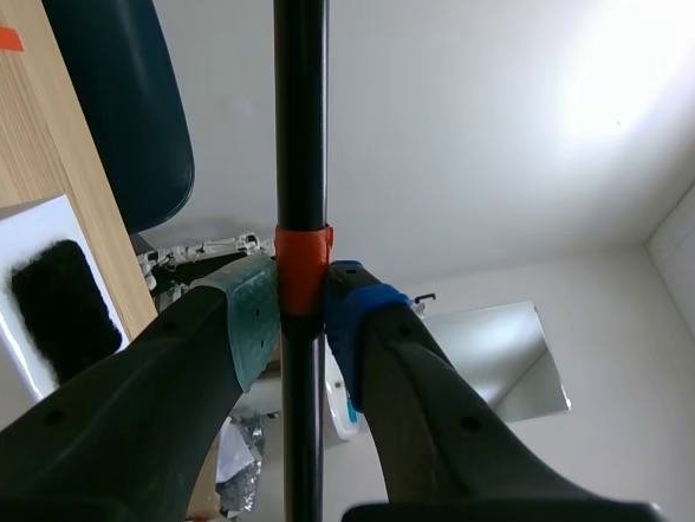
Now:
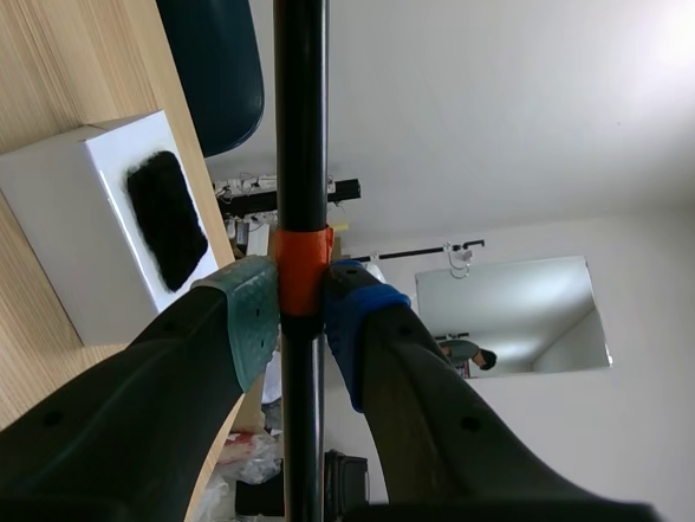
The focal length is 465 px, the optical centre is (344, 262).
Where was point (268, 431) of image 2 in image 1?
[225, 514]
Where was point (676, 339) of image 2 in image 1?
[626, 375]
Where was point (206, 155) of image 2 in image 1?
[132, 232]
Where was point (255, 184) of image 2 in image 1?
[201, 250]
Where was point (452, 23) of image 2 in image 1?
[385, 88]
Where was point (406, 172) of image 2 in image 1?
[352, 230]
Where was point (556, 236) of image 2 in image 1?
[503, 283]
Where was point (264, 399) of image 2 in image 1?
[218, 478]
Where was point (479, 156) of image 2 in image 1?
[422, 211]
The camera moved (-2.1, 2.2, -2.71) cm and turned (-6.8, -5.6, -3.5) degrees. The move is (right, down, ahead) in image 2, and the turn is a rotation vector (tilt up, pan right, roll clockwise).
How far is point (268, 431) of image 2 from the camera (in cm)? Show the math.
In image 1: (225, 514)
Lens distortion: small
With the camera's turn undone = (225, 514) rotated by (6.8, 5.6, 3.5) degrees = (265, 437)
Disparity in y = 437 - 431 = 6 px, too small to triangulate
Depth by eye ≈ 214.3 cm
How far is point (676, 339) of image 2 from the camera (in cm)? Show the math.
In image 1: (626, 375)
Lens distortion: small
With the camera's turn undone = (626, 375) rotated by (6.8, 5.6, 3.5) degrees = (678, 342)
Disparity in y = 342 - 339 = 3 px, too small to triangulate
Depth by eye ≈ 235.4 cm
